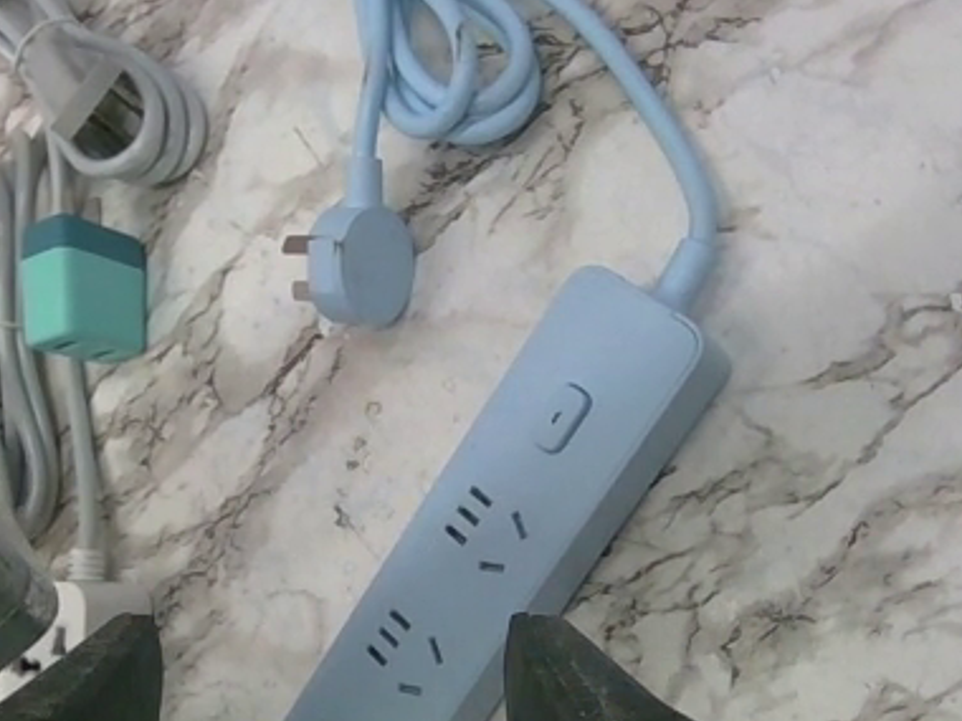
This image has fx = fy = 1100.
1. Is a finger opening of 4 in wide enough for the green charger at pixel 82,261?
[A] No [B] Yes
B
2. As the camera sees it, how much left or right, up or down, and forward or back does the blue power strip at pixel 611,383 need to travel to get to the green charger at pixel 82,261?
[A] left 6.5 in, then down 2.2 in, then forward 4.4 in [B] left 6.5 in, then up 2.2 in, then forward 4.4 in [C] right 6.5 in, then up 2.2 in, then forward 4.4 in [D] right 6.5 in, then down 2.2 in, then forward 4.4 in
B
